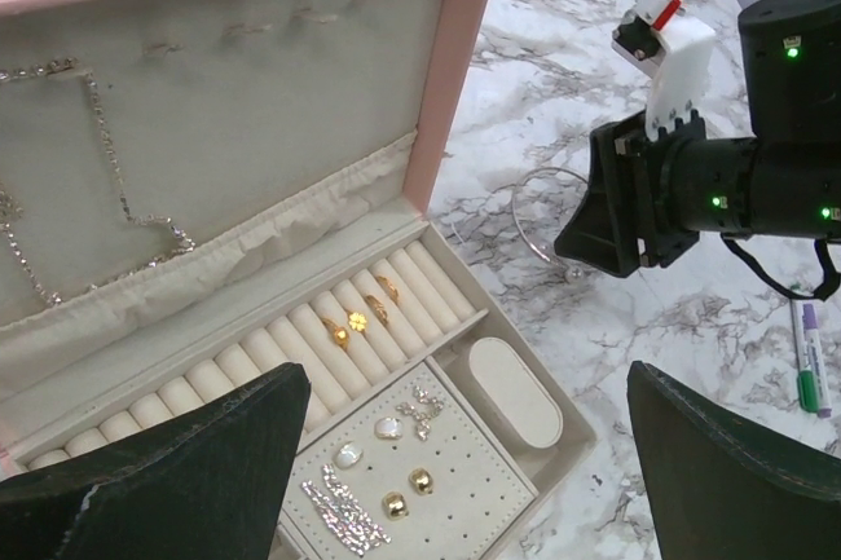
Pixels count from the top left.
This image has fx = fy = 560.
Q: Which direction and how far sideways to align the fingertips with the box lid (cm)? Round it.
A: 7 cm to the left.
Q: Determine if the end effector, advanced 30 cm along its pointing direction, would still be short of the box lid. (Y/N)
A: N.
